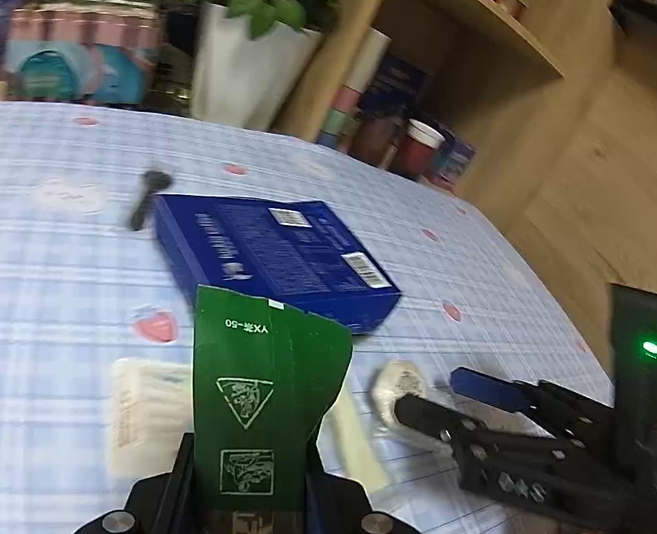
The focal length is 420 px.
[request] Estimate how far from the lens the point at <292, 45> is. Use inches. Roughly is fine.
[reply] 21 in
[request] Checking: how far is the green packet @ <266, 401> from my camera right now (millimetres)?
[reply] 104 mm
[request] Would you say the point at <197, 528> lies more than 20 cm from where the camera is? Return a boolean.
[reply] false
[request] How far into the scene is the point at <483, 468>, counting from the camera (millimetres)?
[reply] 160 mm
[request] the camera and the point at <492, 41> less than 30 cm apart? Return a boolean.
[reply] false
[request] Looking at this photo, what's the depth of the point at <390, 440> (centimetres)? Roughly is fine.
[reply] 25 cm
